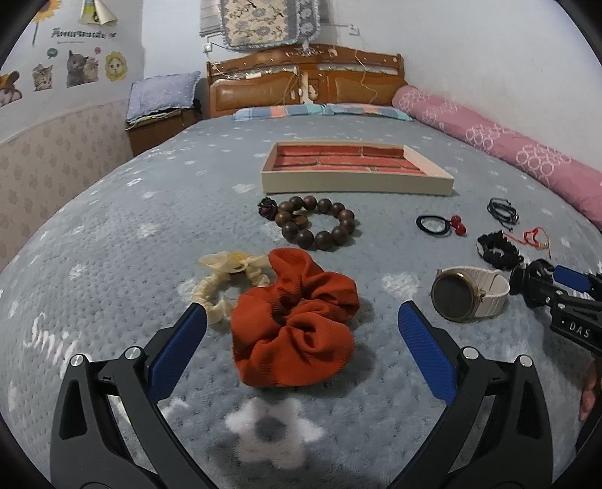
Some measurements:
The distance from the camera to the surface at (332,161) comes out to 488 mm.
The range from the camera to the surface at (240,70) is 1616 mm.
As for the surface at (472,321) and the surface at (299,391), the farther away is the surface at (472,321).
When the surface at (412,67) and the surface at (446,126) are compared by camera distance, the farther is the surface at (412,67).
